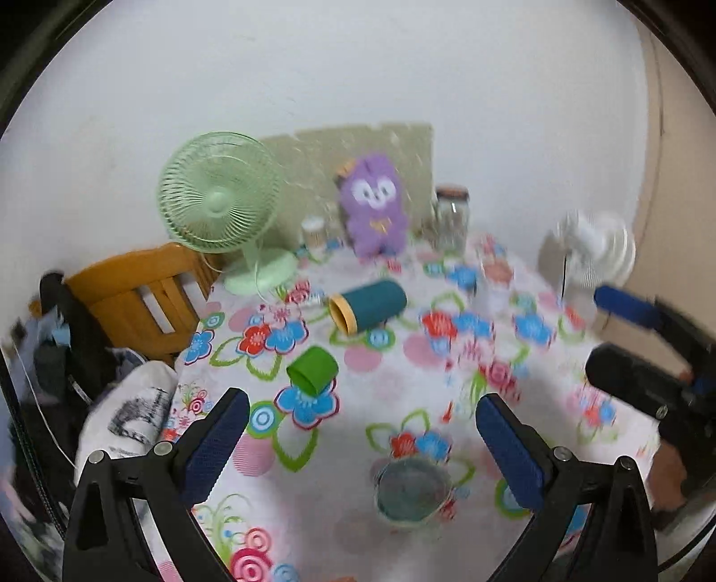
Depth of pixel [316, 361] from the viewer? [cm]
32cm
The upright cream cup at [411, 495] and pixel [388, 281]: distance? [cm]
31cm
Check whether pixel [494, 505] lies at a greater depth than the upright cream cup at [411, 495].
yep
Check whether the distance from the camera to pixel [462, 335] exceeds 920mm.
nope
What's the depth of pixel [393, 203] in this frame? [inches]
21in
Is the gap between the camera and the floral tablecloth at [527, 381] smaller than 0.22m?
nope
